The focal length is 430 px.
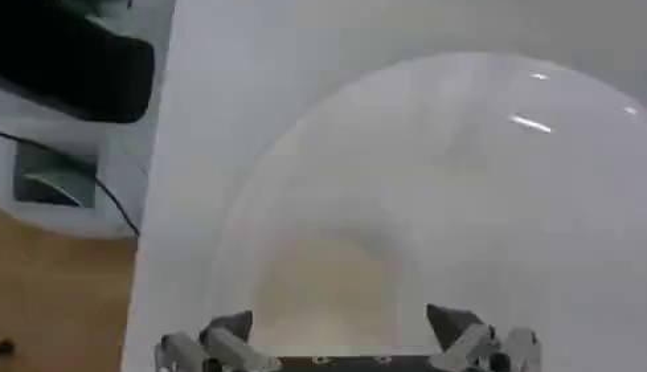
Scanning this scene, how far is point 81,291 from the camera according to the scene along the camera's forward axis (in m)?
1.01

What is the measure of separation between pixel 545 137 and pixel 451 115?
5.9cm

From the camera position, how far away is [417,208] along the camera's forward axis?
0.871 feet

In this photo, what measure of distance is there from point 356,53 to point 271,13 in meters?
0.07

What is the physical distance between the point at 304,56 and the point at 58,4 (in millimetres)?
639

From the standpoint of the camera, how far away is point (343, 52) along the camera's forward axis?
0.974 feet

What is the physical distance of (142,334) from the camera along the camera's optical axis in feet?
0.86

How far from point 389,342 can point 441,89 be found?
0.508 ft

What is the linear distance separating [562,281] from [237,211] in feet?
0.65

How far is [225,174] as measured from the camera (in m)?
0.28

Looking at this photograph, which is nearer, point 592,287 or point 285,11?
point 592,287

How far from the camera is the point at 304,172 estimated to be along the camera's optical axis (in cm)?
26.0

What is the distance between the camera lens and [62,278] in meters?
1.02

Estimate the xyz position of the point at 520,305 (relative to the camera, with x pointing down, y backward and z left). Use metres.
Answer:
(0.071, -0.253, -0.117)

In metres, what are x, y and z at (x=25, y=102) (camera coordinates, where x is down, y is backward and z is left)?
(-0.162, -0.839, 0.581)

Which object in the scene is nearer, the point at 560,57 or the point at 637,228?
the point at 637,228

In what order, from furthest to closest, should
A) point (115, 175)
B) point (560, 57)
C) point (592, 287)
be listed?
point (115, 175) → point (560, 57) → point (592, 287)

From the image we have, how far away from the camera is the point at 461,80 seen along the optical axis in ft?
0.87

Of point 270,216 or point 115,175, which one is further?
point 115,175

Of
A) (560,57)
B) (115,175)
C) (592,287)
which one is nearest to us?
(592,287)

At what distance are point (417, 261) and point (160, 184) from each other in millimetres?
172

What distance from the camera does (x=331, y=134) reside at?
0.859 ft

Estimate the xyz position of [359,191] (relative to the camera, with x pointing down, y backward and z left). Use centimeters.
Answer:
(0.4, -26.6, -2.2)
